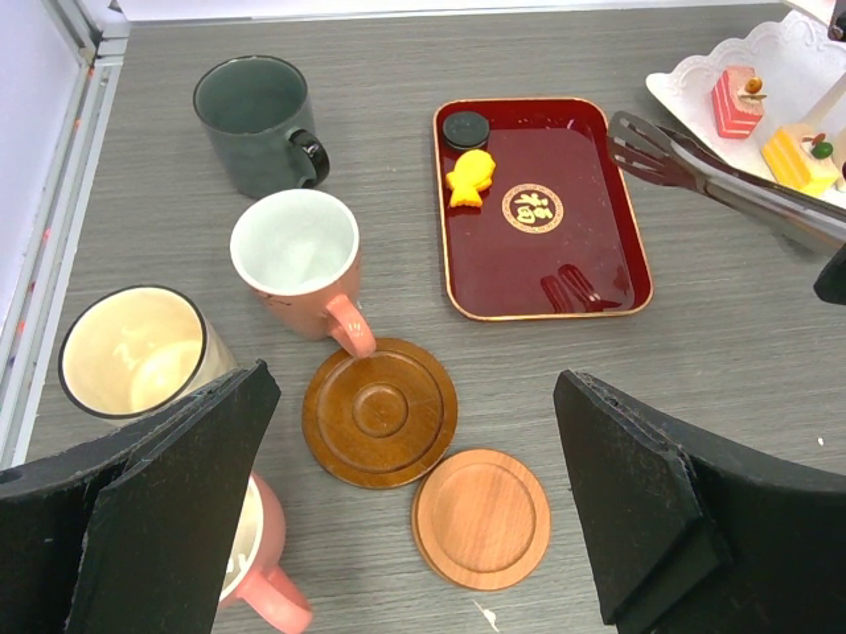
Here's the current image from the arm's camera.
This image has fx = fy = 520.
Between the black round sweet and the dark mug at <251, 99>, which has the larger pixel column number, counting from the image's left edge: the dark mug at <251, 99> or the black round sweet? -> The black round sweet.
With the origin at the pink mug at <254, 580> and x increasing to the left in the image, is the black round sweet's x coordinate negative or positive? -> Negative.
If you spun the picture half a turn, which of the black round sweet or the cream mug at <142, 346> would sit higher in the frame? -> The cream mug.
Does moving the dark mug at <251, 99> to the image centre require increasing its x-coordinate? -> Yes.
If a loop walks image rows from top to bottom, which of the pink mug at <254, 580> or the cream mug at <142, 346> does it hit first? -> The cream mug.
